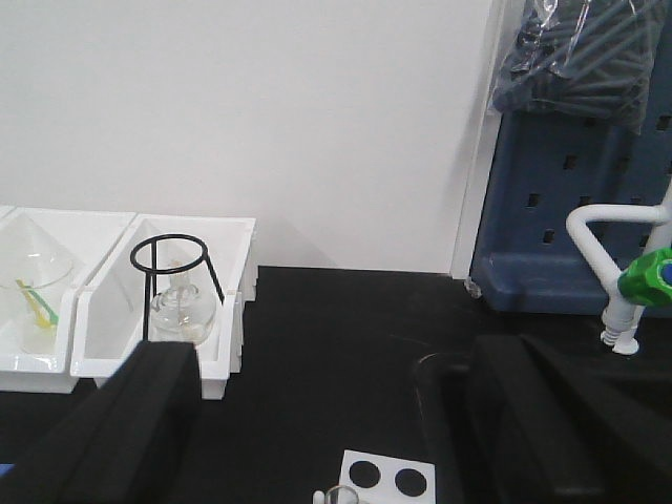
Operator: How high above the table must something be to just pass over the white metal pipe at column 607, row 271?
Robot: about 192 millimeters
